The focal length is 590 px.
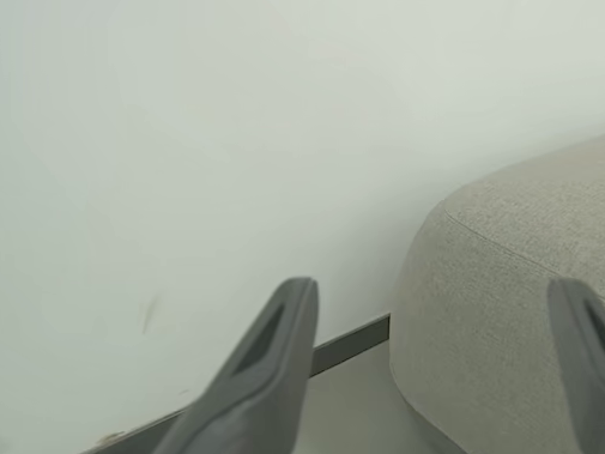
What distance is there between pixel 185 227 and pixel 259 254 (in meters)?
0.101

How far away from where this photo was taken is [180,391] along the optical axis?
2.469 feet

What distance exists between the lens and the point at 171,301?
70.0 centimetres

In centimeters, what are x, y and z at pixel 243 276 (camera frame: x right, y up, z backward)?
(-6.7, -6.1, -73.6)

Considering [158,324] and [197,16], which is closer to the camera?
[197,16]

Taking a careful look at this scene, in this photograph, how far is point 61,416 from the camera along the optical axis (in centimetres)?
68.7

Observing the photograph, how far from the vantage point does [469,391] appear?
0.540m

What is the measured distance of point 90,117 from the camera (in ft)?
1.920

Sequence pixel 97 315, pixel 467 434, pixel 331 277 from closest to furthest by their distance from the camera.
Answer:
1. pixel 467 434
2. pixel 97 315
3. pixel 331 277

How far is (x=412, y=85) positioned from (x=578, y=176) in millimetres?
271

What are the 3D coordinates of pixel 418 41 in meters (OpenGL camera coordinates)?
(0.145, 0.233, -0.724)

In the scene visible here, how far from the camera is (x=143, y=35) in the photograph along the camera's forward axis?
22.79 inches

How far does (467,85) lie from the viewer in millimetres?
792

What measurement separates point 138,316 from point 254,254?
0.471 feet

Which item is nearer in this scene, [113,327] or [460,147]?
[113,327]

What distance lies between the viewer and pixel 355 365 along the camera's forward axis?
2.889 ft

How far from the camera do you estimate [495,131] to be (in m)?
0.858

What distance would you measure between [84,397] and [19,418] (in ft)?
0.203

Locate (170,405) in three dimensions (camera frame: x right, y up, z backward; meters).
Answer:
(-0.157, -0.220, -0.754)

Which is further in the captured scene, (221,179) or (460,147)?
(460,147)

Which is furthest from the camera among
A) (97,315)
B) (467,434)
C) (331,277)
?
(331,277)

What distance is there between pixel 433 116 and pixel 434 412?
0.397 meters

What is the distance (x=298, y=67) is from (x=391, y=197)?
22.9cm
